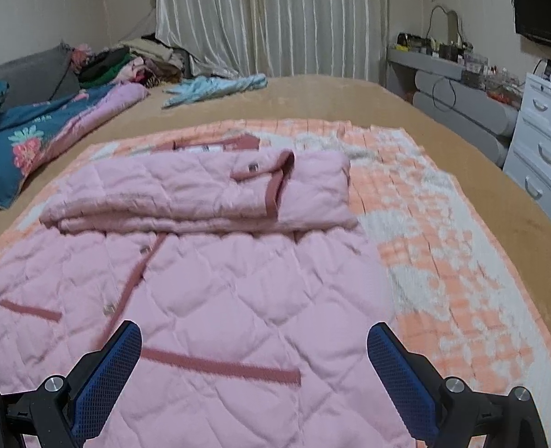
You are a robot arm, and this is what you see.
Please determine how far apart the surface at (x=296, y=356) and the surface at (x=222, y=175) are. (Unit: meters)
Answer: 0.270m
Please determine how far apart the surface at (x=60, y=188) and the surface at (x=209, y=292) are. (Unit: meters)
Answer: 0.395m
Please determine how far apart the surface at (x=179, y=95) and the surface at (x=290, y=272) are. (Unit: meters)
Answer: 1.131m
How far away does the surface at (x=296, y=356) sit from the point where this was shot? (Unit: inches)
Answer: 7.9in
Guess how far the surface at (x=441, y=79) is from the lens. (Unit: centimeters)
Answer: 152.1cm
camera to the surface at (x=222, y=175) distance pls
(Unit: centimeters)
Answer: 38.6cm
